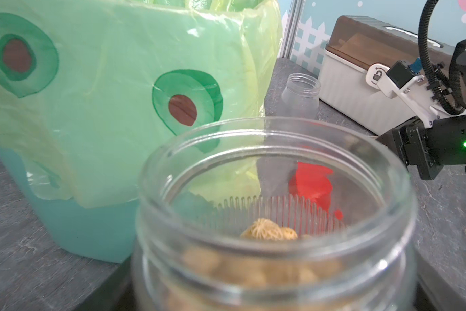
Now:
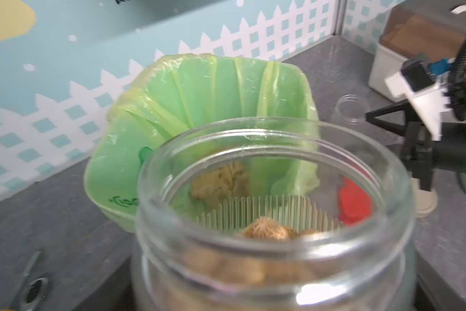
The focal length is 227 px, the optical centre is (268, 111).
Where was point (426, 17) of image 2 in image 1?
[365, 26]
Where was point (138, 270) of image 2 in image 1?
on the gripper
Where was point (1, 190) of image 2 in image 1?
out of view
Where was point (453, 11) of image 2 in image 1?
[387, 28]
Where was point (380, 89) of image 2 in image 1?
[325, 97]
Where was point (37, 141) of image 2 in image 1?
out of view
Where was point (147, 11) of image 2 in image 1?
out of view
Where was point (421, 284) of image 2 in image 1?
on the gripper
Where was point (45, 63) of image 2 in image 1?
out of view
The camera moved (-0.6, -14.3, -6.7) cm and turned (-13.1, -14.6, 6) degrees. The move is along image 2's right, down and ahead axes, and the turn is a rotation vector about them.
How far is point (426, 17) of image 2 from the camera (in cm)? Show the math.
Same point in image 1: (365, 26)
Lens distortion: small, but non-square pixels can throw off triangulation
Estimated depth ≈ 47.0 cm
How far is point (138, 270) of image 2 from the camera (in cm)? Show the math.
Same point in image 1: it moves with the camera, so can't triangulate
Estimated depth ≈ 6.7 cm
